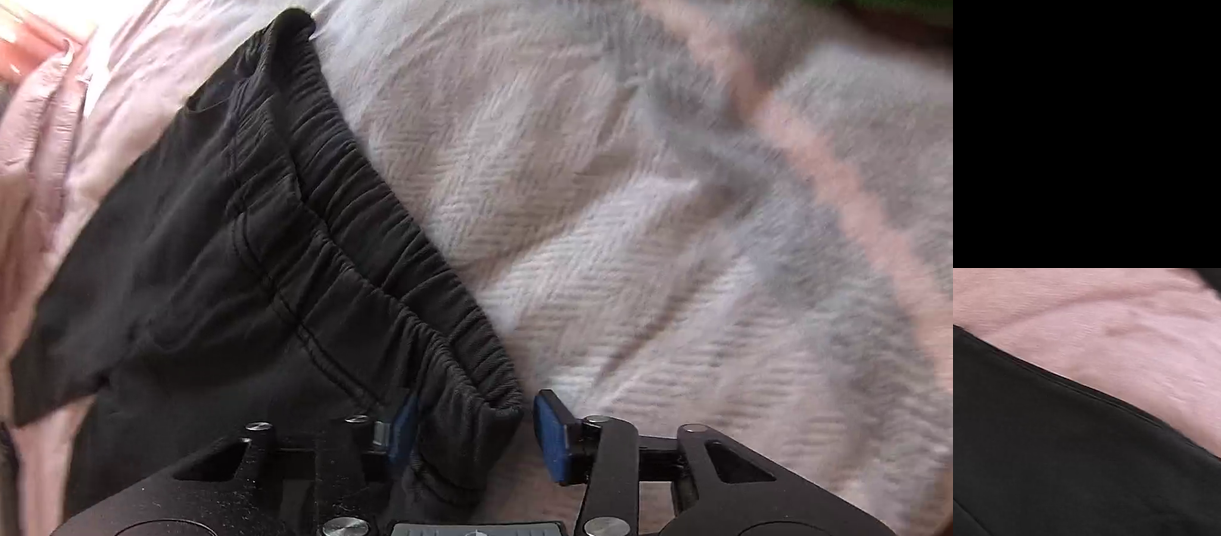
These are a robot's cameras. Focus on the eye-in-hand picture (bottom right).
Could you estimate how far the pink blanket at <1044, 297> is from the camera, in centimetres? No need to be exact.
38 centimetres
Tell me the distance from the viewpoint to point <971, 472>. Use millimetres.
255 millimetres
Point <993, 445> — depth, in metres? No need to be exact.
0.27 metres
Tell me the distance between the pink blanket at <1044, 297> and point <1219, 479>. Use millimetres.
246 millimetres
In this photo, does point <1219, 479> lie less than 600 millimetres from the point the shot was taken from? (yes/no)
yes
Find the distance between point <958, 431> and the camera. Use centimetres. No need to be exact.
27 centimetres
